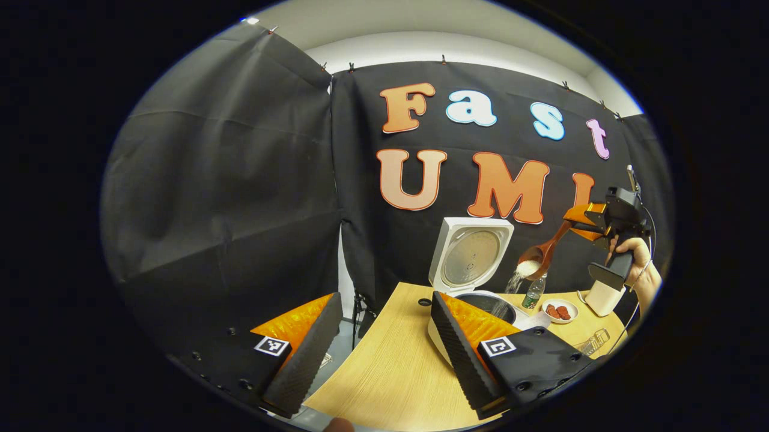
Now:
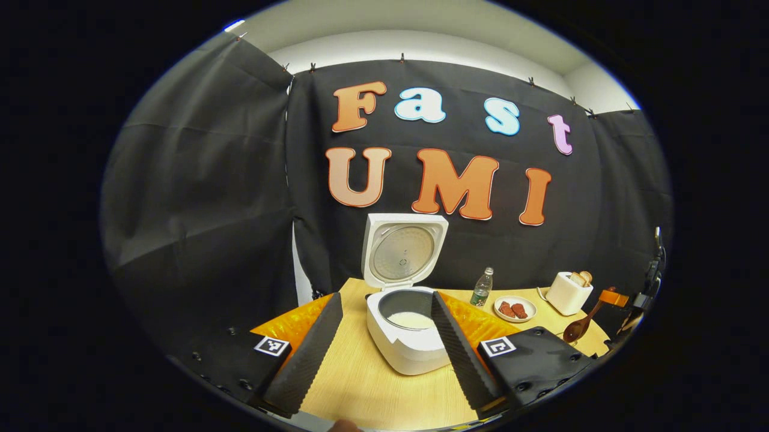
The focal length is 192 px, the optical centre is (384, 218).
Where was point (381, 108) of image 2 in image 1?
[432, 110]
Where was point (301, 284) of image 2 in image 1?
[344, 288]
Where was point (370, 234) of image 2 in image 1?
[447, 239]
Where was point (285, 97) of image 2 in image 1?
[328, 96]
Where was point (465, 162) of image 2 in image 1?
[518, 166]
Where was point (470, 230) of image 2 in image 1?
[522, 234]
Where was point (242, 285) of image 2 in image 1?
[287, 289]
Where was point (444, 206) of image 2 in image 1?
[499, 210]
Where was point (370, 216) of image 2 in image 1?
[446, 220]
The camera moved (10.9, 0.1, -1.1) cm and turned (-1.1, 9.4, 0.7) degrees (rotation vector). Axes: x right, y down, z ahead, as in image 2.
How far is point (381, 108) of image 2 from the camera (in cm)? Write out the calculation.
Match in image 1: (432, 110)
Lens distortion: too large to triangulate
Estimated depth ≈ 77.4 cm
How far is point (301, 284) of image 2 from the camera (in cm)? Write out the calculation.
Match in image 1: (344, 288)
Lens distortion: too large to triangulate
Estimated depth ≈ 108.1 cm
